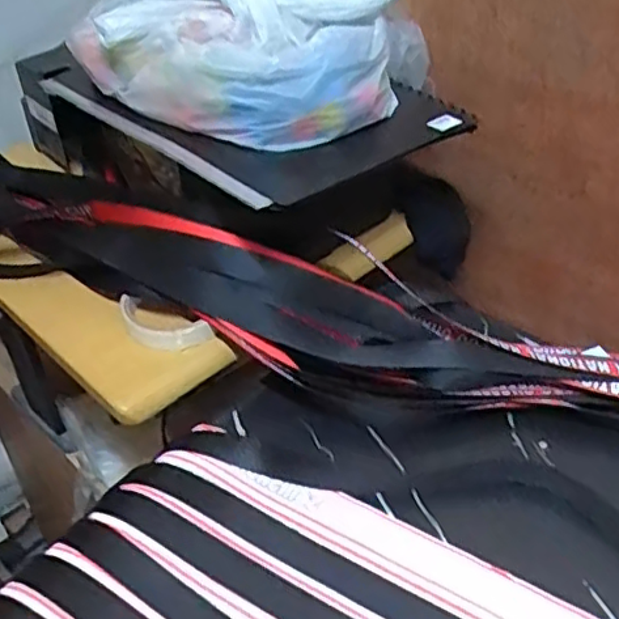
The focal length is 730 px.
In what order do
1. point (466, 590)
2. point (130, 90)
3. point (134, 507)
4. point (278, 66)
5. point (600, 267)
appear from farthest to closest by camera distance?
point (600, 267) → point (130, 90) → point (278, 66) → point (134, 507) → point (466, 590)

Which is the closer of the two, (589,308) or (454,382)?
(454,382)

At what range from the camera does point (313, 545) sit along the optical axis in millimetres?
494

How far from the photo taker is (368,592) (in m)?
0.469

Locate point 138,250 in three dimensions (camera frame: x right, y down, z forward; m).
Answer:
(-0.148, -0.051, 0.630)

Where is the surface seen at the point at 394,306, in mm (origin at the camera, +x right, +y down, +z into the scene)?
(70, -2, 602)

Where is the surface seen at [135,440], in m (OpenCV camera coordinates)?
(-0.184, 0.138, 0.778)

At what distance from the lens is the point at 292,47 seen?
588mm

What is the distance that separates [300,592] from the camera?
1.554 ft

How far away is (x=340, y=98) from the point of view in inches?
22.73

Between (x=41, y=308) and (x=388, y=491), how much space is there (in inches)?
13.65

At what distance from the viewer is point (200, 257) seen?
23.79 inches

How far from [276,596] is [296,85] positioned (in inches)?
14.83

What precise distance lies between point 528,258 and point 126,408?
45.3cm

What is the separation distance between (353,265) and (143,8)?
294 millimetres

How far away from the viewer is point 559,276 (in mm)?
759

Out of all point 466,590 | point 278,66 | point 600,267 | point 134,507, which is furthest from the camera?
point 600,267

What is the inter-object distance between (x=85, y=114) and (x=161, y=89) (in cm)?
11.6

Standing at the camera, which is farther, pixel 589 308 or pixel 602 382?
pixel 589 308

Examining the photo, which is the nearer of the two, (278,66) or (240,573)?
(240,573)

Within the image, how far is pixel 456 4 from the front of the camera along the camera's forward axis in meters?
0.699

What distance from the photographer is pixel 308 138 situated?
58.6cm

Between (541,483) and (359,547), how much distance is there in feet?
0.467
